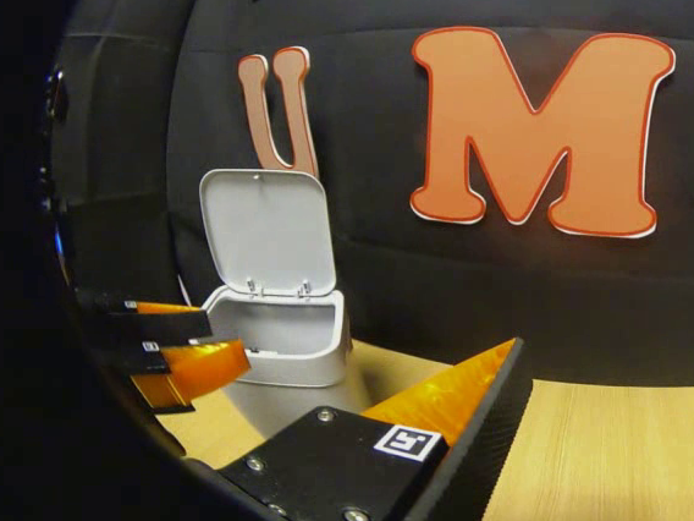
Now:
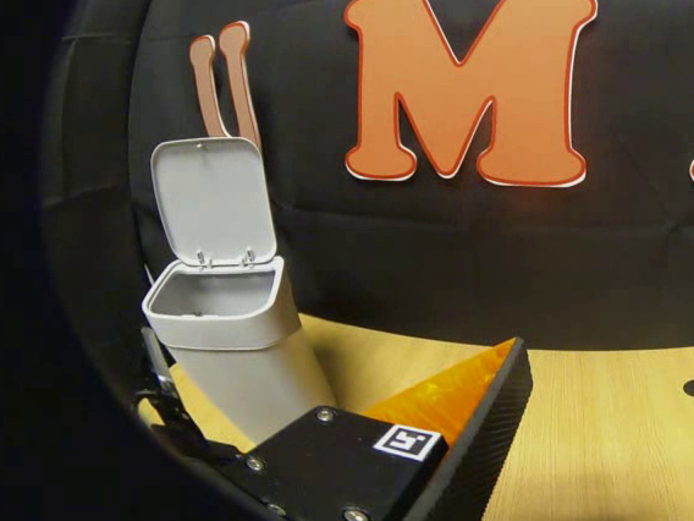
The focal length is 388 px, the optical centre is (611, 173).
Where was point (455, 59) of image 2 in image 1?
[530, 106]
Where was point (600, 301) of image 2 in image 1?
[658, 343]
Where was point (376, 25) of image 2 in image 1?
[447, 64]
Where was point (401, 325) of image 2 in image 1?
[454, 357]
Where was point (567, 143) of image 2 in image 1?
[640, 196]
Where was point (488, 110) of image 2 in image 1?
[563, 160]
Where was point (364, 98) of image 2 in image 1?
[434, 139]
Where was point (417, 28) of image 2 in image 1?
[490, 71]
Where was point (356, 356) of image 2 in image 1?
[405, 384]
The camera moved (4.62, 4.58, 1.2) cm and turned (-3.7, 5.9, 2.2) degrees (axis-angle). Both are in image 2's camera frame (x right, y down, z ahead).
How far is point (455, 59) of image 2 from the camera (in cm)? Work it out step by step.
Same point in image 1: (530, 106)
Lens distortion: too large to triangulate
Depth ≈ 48.9 cm
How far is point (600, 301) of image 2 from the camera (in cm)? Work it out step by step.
Same point in image 1: (658, 343)
Lens distortion: too large to triangulate
Depth ≈ 61.9 cm
